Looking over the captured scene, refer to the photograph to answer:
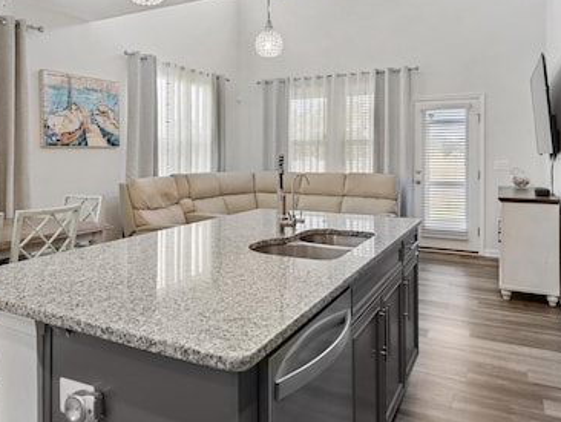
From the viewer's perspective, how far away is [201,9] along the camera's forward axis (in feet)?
20.6

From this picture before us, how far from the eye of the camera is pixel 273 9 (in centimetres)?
692

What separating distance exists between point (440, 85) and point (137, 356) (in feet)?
19.2

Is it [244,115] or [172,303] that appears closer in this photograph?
[172,303]

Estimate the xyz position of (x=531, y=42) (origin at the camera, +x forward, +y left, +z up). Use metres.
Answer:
(5.54, -3.02, 2.06)

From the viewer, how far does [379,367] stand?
1.96m

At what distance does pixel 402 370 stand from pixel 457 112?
446 centimetres

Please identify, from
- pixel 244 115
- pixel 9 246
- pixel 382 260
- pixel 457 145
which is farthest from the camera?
pixel 244 115

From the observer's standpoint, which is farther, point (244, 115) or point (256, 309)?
point (244, 115)

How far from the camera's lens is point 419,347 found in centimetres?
324

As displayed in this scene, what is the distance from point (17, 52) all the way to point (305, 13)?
4.29 m

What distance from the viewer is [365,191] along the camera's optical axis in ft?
20.1

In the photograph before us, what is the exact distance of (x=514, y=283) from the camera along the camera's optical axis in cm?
436

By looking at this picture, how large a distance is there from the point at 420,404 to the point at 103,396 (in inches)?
77.2

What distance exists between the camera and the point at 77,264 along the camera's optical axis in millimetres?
1601

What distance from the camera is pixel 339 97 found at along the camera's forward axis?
6.51m

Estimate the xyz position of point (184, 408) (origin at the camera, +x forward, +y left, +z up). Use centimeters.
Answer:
(102, 21, -41)

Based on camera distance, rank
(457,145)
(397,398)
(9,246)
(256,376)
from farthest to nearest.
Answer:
(457,145), (9,246), (397,398), (256,376)

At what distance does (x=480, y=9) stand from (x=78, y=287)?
6080mm

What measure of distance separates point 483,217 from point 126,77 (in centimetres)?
473

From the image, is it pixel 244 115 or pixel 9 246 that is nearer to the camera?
pixel 9 246

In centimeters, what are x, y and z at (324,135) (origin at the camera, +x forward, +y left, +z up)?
(665, -62, 112)

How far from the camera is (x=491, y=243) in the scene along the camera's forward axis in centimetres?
602
